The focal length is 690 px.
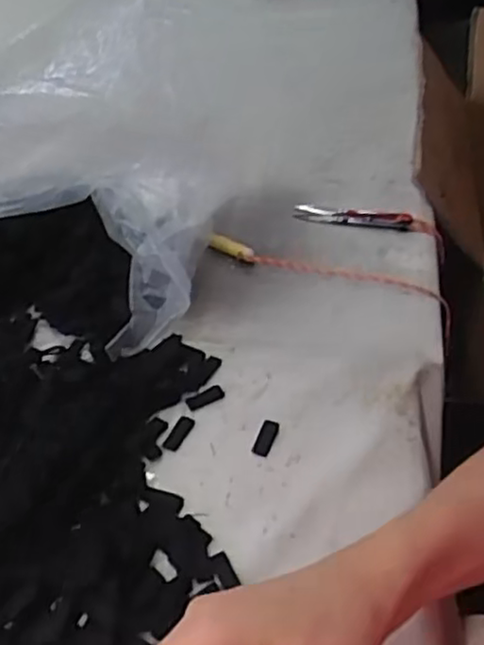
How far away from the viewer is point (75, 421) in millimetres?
436

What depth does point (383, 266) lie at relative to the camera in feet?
1.930

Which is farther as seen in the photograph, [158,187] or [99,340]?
[158,187]

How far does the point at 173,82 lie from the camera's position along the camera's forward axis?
0.610m

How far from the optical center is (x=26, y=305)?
557mm

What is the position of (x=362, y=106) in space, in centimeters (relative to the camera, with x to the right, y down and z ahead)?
(14.0, -25.1, 79.8)

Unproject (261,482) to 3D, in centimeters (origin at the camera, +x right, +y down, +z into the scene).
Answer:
(1.2, 9.6, 42.5)

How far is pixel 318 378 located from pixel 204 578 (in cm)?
16.2

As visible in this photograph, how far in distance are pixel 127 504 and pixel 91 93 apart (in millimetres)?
317

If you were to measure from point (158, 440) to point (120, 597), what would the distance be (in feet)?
0.353

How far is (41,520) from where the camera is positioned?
1.288 feet

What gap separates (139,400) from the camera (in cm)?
45.7

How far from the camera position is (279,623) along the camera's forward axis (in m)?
0.266

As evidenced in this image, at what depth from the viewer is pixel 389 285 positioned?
1.827ft

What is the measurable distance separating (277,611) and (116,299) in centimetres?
29.7

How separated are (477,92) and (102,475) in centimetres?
78.1

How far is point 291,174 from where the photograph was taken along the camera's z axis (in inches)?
26.95

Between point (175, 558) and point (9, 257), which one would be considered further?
point (9, 257)

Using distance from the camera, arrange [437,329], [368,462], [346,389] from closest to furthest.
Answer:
[368,462] < [346,389] < [437,329]

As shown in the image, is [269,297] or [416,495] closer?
[416,495]

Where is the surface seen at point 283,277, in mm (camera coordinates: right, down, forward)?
(34, -38, 576)

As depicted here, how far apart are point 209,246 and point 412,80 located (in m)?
0.392

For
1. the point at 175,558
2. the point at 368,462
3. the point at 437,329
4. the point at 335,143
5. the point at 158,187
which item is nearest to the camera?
the point at 175,558
